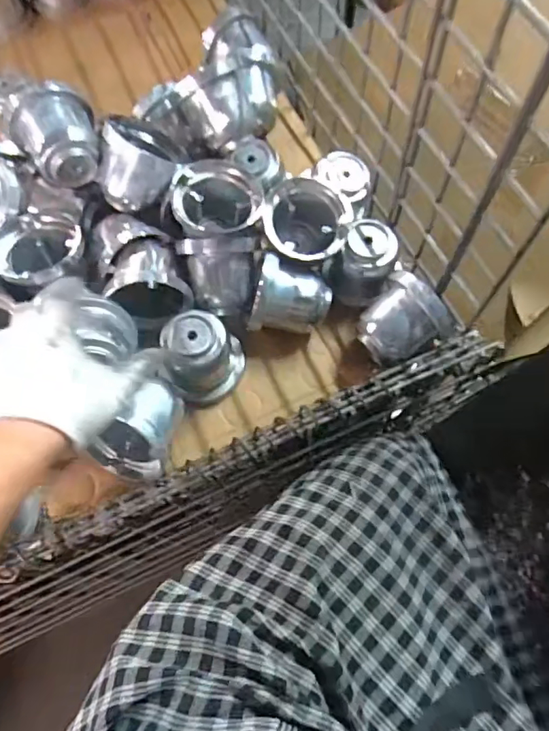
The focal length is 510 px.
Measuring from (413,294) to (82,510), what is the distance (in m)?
0.39

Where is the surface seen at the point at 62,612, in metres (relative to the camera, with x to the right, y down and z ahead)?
(-0.276, 0.324, 0.683)

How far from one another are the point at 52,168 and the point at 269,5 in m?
0.36

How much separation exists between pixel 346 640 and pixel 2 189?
0.56m

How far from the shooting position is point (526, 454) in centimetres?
98.5

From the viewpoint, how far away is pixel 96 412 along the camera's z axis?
0.39 metres

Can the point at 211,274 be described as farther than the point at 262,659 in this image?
Yes

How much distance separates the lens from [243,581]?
443mm

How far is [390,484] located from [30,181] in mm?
506

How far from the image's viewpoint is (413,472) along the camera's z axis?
51.3 centimetres

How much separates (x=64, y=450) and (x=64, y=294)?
12.3 centimetres

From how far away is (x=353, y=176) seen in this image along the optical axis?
570mm

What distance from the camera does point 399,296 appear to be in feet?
1.75

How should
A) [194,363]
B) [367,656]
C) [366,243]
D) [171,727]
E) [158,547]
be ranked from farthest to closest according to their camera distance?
1. [158,547]
2. [366,243]
3. [194,363]
4. [367,656]
5. [171,727]

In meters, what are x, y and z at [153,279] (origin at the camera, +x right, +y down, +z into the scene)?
(-0.120, -0.086, 0.516)

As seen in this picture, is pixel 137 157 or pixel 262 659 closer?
pixel 262 659

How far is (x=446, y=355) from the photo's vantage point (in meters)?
0.53

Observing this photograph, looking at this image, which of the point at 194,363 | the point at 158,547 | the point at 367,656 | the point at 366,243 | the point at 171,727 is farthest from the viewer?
the point at 158,547

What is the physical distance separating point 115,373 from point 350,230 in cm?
29.2

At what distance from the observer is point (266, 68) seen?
0.64 m

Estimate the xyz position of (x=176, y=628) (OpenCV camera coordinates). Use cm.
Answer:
(-7.7, 20.7, 40.9)

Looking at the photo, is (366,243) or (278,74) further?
(278,74)

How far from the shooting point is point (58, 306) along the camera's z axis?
396 mm
